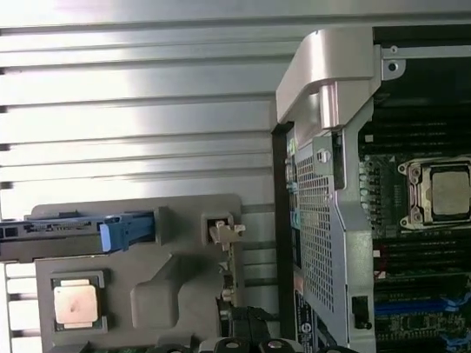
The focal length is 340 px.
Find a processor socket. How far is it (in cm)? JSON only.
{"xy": [447, 187], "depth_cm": 34.6}
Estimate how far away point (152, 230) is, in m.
0.32
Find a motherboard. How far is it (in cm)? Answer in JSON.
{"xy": [434, 169], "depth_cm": 34.8}
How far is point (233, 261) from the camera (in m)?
0.28
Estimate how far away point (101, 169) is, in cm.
35.8
